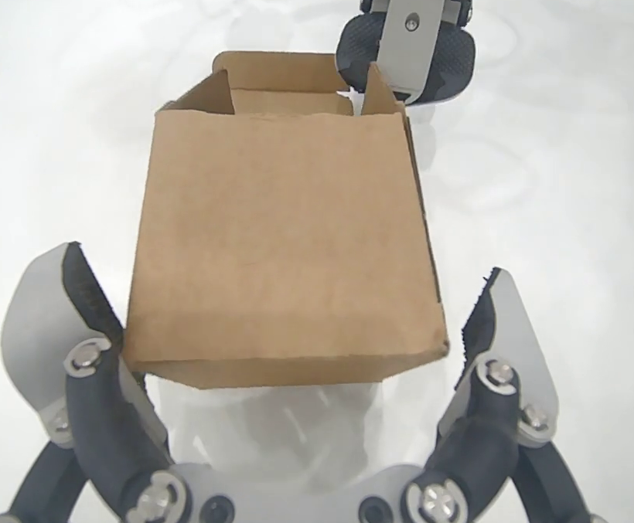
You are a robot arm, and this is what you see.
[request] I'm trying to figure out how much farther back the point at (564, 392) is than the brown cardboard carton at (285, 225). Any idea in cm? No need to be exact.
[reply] Roughly 7cm.
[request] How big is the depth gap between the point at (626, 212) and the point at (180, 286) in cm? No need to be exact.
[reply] Roughly 12cm.
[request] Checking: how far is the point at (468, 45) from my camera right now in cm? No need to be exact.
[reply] Roughly 16cm.
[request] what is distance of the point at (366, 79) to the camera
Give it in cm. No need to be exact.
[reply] Roughly 16cm.
